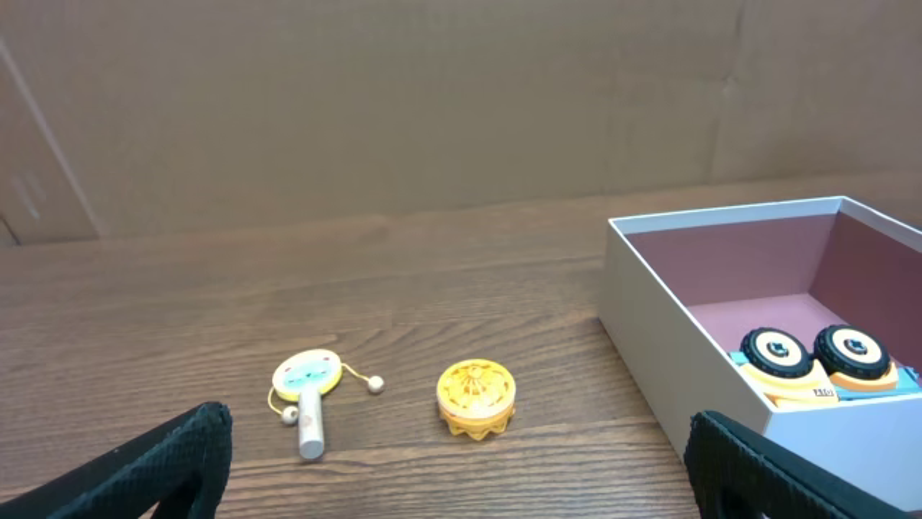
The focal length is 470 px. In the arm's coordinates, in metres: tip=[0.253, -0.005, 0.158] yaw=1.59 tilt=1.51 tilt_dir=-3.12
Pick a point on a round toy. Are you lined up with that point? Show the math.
Round toy: pixel (476, 397)
Where the gripper would land if lowered straight down: below the image
Gap right in the image ~ 0.001 m
Gap up in the image ~ 0.151 m
Image right, in the arm's axes = (cos(yaw), sin(yaw)) = (cos(1.59), sin(1.59)) = (-0.019, 1.000)
Image up, in the arm's axes = (-sin(yaw), cos(yaw)) = (-1.000, -0.019)
Move = gap right * image right + gap up * image up = 0.001 * (-0.019, 1.000) + 0.151 * (-1.000, -0.019) = (-0.151, -0.002) m
Target = tip + move = (0.253, -0.005) + (-0.151, -0.002) = (0.102, -0.007) m
Distance to move = sqrt((-0.151)**2 + (-0.002)**2) = 0.151 m
Lined up (within 0.02 m)? 0.151 >= 0.02, so no
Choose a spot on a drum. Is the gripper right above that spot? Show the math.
Drum: pixel (306, 381)
Where the gripper would land if lowered straight down: below the image
Gap right in the image ~ -0.122 m
Gap up in the image ~ 0.183 m
Image right, in the arm's axes = (cos(yaw), sin(yaw)) = (cos(1.59), sin(1.59)) = (-0.019, 1.000)
Image up, in the arm's axes = (-sin(yaw), cos(yaw)) = (-1.000, -0.019)
Move = gap right * image right + gap up * image up = -0.122 * (-0.019, 1.000) + 0.183 * (-1.000, -0.019) = (-0.181, -0.125) m
Target = tip + move = (0.253, -0.005) + (-0.181, -0.125) = (0.072, -0.130) m
Distance to move = sqrt((-0.181)**2 + (-0.125)**2) = 0.220 m
Lined up (within 0.02 m)? 0.220 >= 0.02, so no
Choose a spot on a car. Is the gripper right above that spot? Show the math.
Car: pixel (814, 362)
Where the gripper would land if lowered straight down: below the image
Gap right in the image ~ 0.183 m
Gap up in the image ~ 0.123 m
Image right, in the arm's axes = (cos(yaw), sin(yaw)) = (cos(1.59), sin(1.59)) = (-0.019, 1.000)
Image up, in the arm's axes = (-sin(yaw), cos(yaw)) = (-1.000, -0.019)
Move = gap right * image right + gap up * image up = 0.183 * (-0.019, 1.000) + 0.123 * (-1.000, -0.019) = (-0.126, 0.181) m
Target = tip + move = (0.253, -0.005) + (-0.126, 0.181) = (0.127, 0.176) m
Distance to move = sqrt((-0.126)**2 + 0.181**2) = 0.221 m
Lined up (within 0.02 m)? 0.221 >= 0.02, so no
